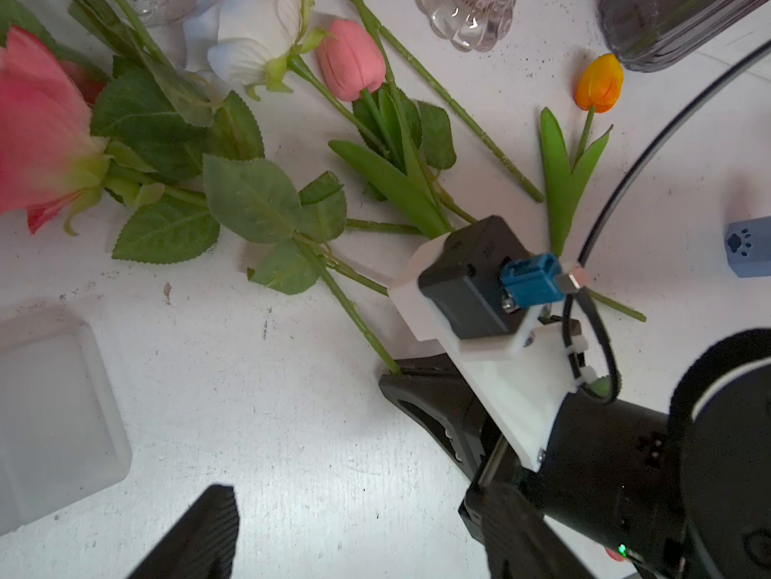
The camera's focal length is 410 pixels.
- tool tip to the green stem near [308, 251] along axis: 0.152 m.
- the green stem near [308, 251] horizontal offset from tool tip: Left: 0.027 m.
